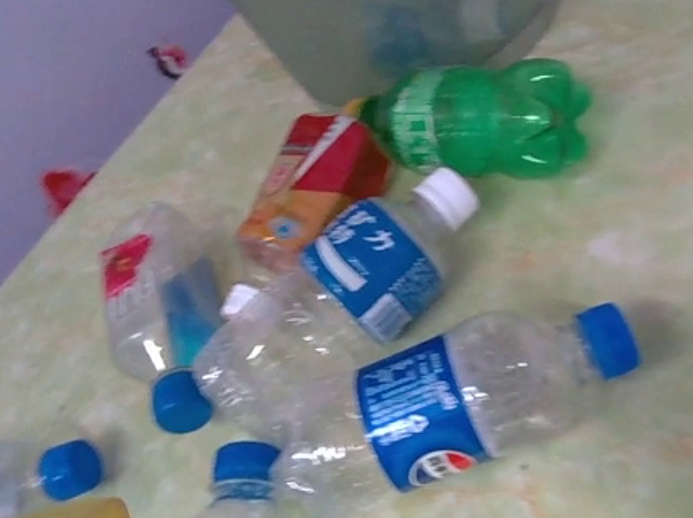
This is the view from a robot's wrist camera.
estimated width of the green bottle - 5.8 centimetres
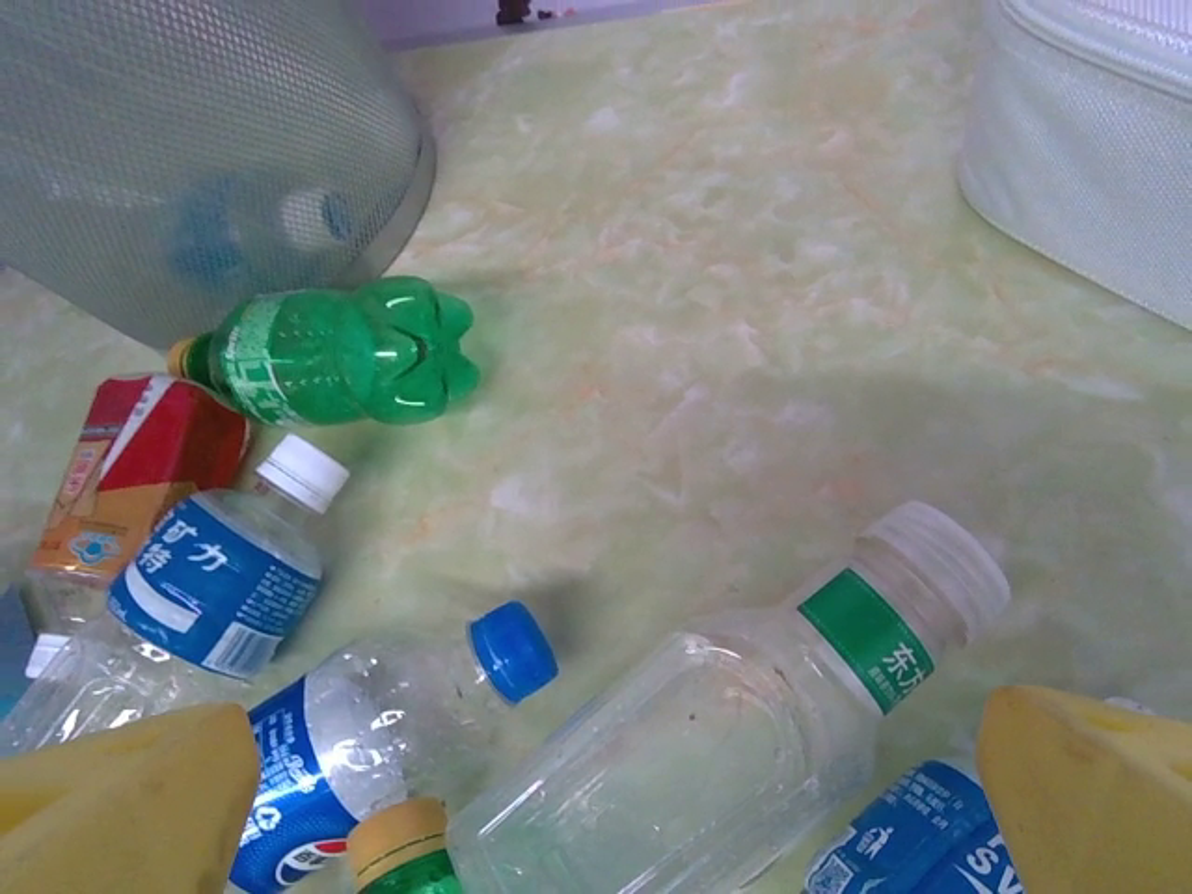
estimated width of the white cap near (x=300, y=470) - 2.1 centimetres
